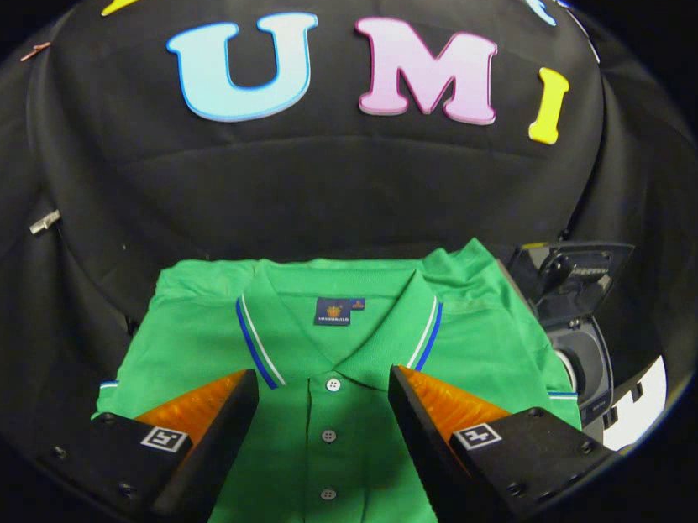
* **nearer of the dark neck label at [333, 311] and the green polo shirt at [318, 350]:** the green polo shirt
* **measured depth of pixel [403, 108]:** 539 mm
* **pixel [465, 180] depth:** 695 mm
